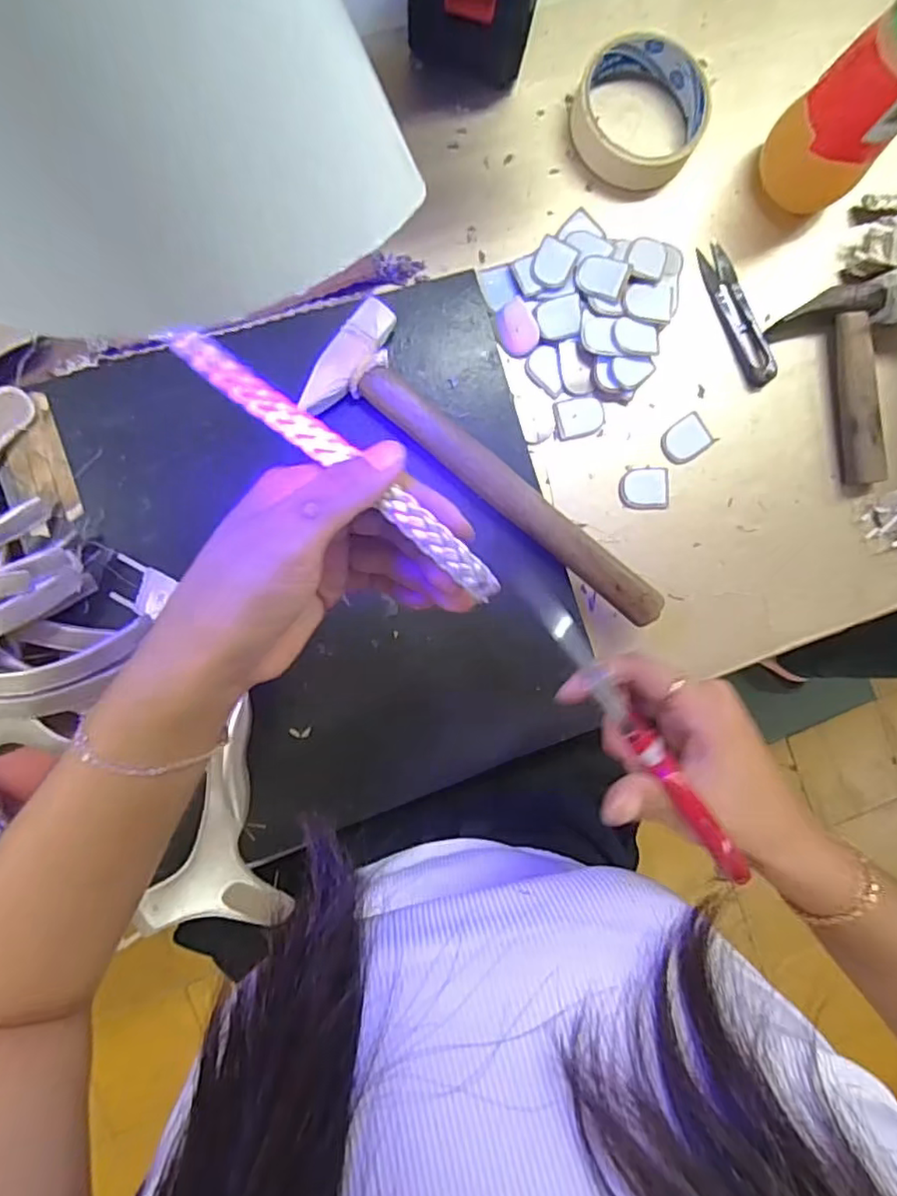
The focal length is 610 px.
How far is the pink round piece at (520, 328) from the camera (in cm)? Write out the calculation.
Endpoints: (505, 305), (529, 355)
Physical size ≈ 3.6 cm
Size in pixels = √((529 − 505)² + (355 − 305)²) = 55 px
Depth = focal length × physical size / size in pixels = 610 × 3.6 / 55 = 39.9 cm
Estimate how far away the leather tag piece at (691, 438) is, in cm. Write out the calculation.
Endpoints: (663, 455), (706, 426)
Physical size ≈ 3.5 cm
Size in pixels = √((706 − 663)² + (455 − 426)²) = 52 px
Depth = focal length × physical size / size in pixels = 610 × 3.5 / 52 = 41.1 cm
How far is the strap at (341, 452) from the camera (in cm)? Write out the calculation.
Endpoints: (179, 332), (499, 592)
Physical size ≈ 16.5 cm
Size in pixels = √((499 − 179)² + (592 − 332)²) = 412 px
Depth = focal length × physical size / size in pixels = 610 × 16.5 / 412 = 24.4 cm
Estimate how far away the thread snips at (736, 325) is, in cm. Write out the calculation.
Endpoints: (710, 246), (769, 383)
Physical size ≈ 10.2 cm
Size in pixels = √((769 − 710)² + (383 − 246)²) = 149 px
Depth = focal length × physical size / size in pixels = 610 × 10.2 / 149 = 41.8 cm
